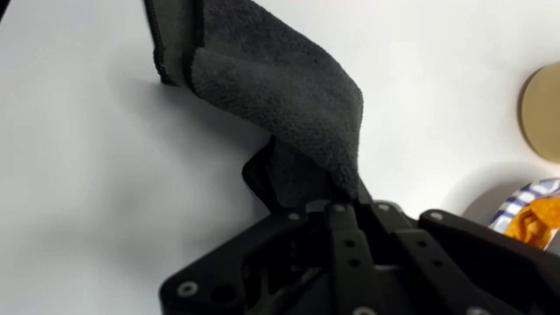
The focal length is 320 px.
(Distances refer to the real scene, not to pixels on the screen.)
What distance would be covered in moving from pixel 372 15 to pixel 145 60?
18.7cm

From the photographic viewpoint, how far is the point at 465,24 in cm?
28.6

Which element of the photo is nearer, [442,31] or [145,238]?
[145,238]

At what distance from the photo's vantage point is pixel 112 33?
0.234 metres

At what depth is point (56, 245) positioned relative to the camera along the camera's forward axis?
0.730 ft

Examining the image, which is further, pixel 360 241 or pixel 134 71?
pixel 134 71

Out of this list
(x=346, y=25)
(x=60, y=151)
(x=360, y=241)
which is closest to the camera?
(x=360, y=241)

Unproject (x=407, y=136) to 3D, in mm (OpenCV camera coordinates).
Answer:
(107, -19, 271)

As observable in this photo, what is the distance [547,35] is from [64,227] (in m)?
0.437

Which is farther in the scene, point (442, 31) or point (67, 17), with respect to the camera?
point (442, 31)

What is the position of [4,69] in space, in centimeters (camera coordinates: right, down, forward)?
(-18.9, -6.1, 22.0)

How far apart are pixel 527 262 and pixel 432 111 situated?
202 millimetres

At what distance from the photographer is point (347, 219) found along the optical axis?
120 mm

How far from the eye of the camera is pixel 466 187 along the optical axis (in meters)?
0.277

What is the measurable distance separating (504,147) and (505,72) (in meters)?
0.068

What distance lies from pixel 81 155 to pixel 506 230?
0.317m

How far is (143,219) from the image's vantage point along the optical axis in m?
0.234

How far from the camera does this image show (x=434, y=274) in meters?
0.085

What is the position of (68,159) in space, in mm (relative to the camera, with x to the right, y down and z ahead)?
(-149, 1, 226)

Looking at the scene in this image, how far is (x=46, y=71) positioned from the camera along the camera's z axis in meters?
0.225

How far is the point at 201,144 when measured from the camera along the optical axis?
0.798 feet

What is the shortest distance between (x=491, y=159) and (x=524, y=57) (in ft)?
0.332

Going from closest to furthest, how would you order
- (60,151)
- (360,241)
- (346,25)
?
(360,241)
(60,151)
(346,25)
